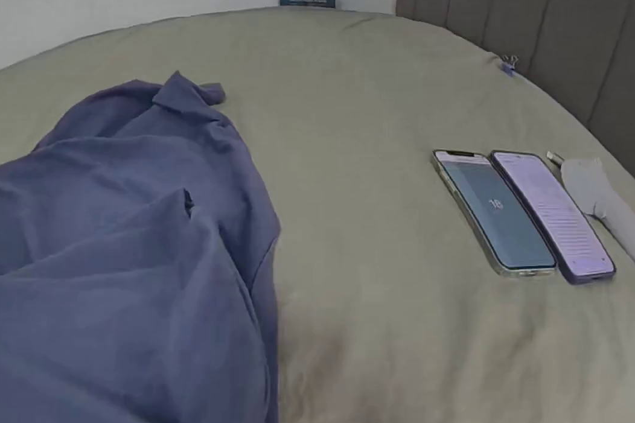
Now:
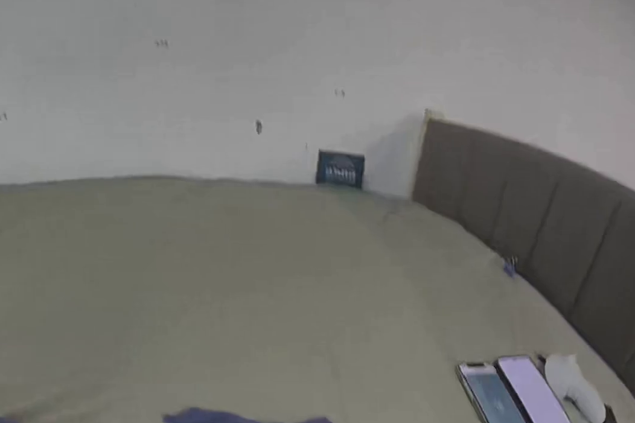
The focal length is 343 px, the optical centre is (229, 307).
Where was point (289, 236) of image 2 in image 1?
[227, 47]
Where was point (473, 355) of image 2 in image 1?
[458, 146]
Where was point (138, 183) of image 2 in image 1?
[78, 44]
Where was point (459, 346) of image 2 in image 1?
[436, 133]
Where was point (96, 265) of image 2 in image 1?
[8, 123]
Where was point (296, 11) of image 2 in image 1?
out of view
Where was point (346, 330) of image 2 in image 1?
[273, 118]
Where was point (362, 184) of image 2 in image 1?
[334, 3]
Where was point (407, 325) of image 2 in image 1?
[362, 110]
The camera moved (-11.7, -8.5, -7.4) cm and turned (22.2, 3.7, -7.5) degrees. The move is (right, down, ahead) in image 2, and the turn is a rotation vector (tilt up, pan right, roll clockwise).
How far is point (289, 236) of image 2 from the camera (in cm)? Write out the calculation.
In image 1: (227, 47)
Lens distortion: too large to triangulate
Depth ≈ 68.2 cm
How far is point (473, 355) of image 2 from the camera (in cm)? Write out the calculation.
In image 1: (458, 146)
Lens distortion: too large to triangulate
Depth ≈ 40.2 cm
